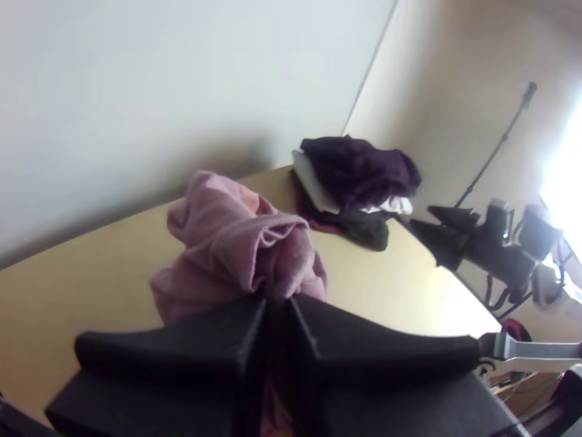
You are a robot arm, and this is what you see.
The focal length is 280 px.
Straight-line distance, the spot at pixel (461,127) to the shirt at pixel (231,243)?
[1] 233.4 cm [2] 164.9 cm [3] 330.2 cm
2
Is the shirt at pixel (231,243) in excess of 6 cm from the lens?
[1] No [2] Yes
2
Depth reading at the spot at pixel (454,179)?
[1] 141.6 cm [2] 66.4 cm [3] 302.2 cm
1
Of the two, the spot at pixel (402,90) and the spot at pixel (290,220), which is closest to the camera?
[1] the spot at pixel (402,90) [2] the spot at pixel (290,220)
2
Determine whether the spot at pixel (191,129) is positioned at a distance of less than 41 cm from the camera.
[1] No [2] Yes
1
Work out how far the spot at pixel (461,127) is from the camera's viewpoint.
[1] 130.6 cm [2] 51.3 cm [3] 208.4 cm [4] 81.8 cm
1
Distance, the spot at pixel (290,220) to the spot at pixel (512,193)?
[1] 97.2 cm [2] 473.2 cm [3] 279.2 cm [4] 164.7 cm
4
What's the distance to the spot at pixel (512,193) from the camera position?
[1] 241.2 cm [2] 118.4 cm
2
